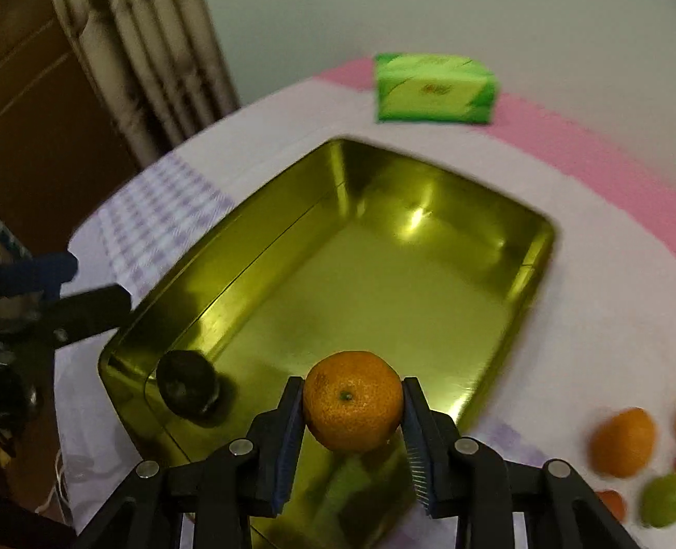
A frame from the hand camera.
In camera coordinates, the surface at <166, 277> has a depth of 17 centimeters.
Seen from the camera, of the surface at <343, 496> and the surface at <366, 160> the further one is the surface at <366, 160>.
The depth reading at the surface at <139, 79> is 71 centimeters.
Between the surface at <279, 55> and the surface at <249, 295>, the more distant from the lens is the surface at <279, 55>.
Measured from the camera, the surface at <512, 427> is 14 centimeters away.
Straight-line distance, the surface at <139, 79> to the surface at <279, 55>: 46 centimeters.
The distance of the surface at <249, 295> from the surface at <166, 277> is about 6 centimeters.
